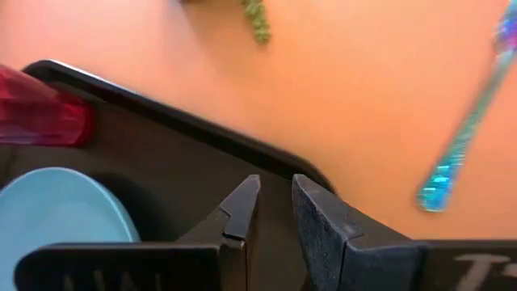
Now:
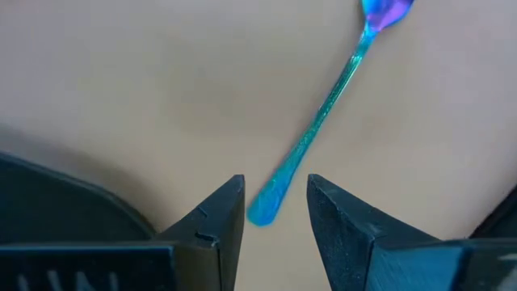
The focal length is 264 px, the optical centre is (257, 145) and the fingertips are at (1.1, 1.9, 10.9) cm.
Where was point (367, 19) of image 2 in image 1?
[499, 47]
